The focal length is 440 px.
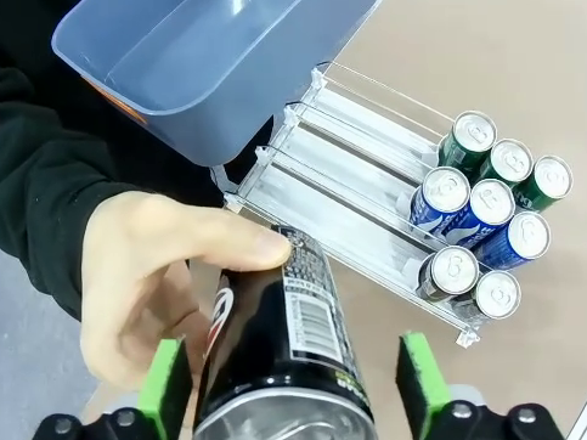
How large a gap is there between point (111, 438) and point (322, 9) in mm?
330

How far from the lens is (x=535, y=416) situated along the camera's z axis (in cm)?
8.9

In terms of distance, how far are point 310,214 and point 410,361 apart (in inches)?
18.70

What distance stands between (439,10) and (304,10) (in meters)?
0.490

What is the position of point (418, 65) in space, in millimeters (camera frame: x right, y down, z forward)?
(199, -246, 645)

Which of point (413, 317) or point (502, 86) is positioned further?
point (502, 86)

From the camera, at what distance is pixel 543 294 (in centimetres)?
53.4

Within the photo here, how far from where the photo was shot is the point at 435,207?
446 mm

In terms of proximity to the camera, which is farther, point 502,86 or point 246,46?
point 502,86

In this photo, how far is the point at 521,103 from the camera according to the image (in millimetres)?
610

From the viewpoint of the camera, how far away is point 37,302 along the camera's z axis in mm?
1546

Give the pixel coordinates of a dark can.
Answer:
(291, 320)

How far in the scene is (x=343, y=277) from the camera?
0.574 meters

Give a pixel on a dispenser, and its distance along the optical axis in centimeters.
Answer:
(329, 161), 61.4 centimeters

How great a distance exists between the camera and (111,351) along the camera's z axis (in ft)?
0.601

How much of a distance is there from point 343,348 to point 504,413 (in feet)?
1.673

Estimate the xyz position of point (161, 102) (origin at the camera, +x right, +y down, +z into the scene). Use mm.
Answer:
(-129, -114, 401)

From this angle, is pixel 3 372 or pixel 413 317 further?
pixel 3 372

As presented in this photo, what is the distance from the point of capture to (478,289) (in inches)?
16.88
